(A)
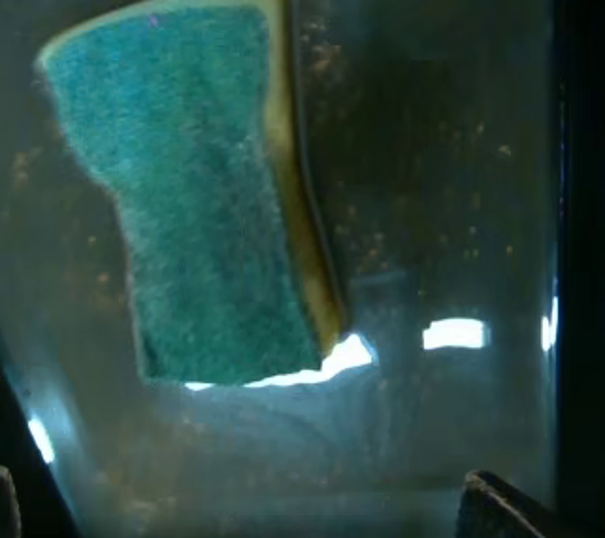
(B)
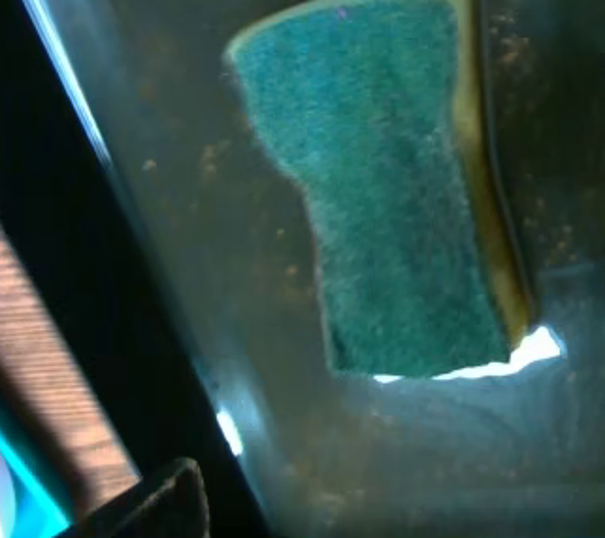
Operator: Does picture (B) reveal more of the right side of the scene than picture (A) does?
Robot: no
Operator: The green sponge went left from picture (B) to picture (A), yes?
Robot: yes
